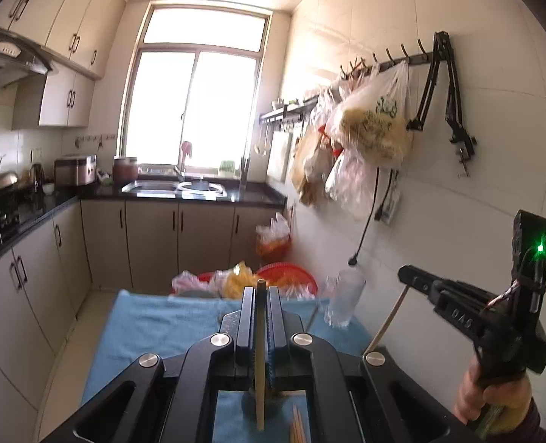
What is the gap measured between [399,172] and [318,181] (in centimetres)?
48.6

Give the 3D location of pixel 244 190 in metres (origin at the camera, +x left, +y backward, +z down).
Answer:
(0.221, -1.797, -0.240)

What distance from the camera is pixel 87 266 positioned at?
1.288 metres

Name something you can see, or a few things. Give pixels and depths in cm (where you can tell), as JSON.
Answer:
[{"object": "blue-clothed table", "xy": [157, 333], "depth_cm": 44.8}, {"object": "wooden chopstick", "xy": [260, 360]}]

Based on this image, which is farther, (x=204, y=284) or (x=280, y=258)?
(x=280, y=258)

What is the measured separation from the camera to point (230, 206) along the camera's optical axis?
1.486 meters

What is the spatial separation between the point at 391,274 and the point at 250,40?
2.210 metres

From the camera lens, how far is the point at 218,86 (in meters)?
1.766

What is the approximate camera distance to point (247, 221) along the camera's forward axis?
155.2 cm

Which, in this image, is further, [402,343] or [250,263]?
[250,263]

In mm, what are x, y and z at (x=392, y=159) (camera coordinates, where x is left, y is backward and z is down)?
(-349, -598, -183)

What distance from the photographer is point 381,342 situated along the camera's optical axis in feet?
2.141

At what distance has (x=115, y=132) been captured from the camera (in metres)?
1.532

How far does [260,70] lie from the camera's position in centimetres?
172.8

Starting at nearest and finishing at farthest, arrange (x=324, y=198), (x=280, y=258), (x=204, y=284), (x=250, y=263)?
1. (x=204, y=284)
2. (x=324, y=198)
3. (x=280, y=258)
4. (x=250, y=263)

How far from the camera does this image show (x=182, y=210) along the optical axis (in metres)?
1.402

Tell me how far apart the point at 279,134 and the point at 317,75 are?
581 mm

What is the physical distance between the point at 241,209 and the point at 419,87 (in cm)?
123.7
